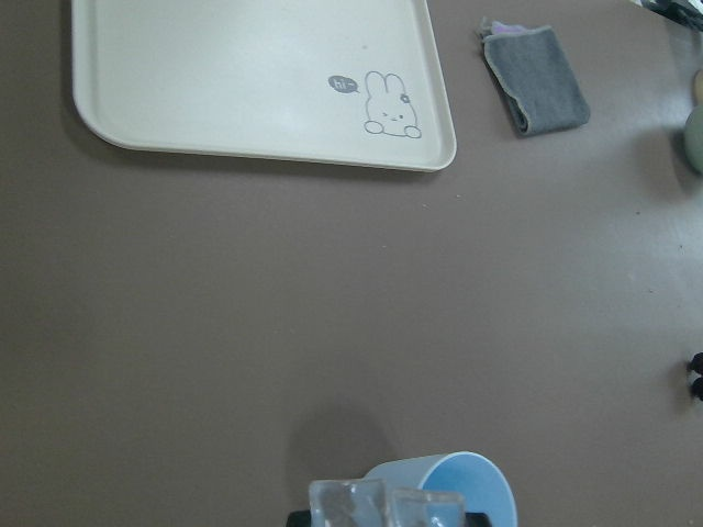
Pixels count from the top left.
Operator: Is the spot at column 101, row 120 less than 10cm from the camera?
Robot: nope
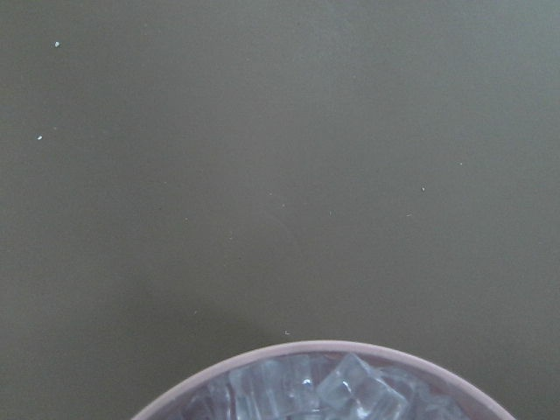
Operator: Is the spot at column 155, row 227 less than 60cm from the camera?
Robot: yep
